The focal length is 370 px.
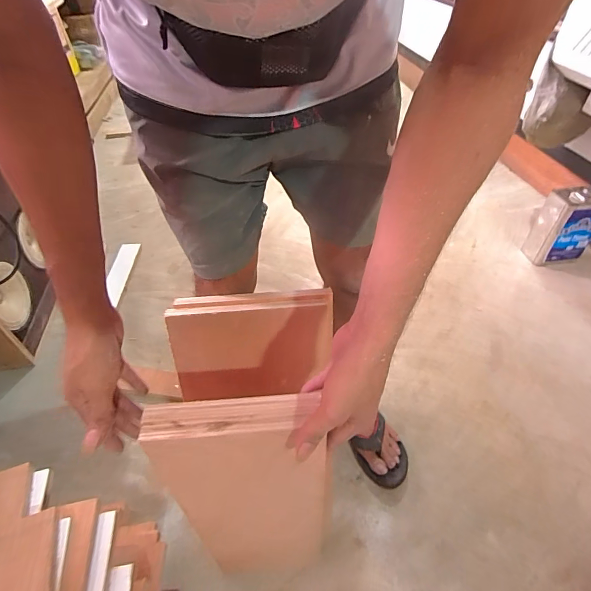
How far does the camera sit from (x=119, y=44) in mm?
408

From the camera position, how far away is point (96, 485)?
0.861 meters

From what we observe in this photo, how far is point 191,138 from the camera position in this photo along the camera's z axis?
43.8cm

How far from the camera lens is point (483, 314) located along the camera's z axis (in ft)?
3.766

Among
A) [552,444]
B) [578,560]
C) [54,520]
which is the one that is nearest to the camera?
[54,520]

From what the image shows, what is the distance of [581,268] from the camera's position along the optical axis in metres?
1.349

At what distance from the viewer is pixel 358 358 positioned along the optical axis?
31.5 centimetres

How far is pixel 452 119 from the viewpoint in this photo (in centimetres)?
28.4

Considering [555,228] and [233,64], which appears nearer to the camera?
[233,64]

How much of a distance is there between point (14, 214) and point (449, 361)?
135.1cm

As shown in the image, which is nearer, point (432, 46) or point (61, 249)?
point (61, 249)

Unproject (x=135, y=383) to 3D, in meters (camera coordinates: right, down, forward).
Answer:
(-0.197, 0.109, 0.456)

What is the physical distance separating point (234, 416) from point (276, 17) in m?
0.340

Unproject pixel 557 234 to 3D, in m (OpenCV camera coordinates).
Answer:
(0.851, -0.197, 1.205)

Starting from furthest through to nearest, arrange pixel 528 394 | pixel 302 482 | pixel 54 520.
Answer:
pixel 528 394, pixel 54 520, pixel 302 482

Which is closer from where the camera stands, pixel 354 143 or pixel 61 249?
pixel 61 249

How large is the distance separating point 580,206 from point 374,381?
1.223 metres

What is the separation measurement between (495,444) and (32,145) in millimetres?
988

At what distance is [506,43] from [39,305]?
1.323 m

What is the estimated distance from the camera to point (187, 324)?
19.60 inches

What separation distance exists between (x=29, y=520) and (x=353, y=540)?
1.832ft

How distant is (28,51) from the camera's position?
11.19 inches

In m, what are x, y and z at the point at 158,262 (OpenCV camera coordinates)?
(-0.503, -0.122, 1.359)
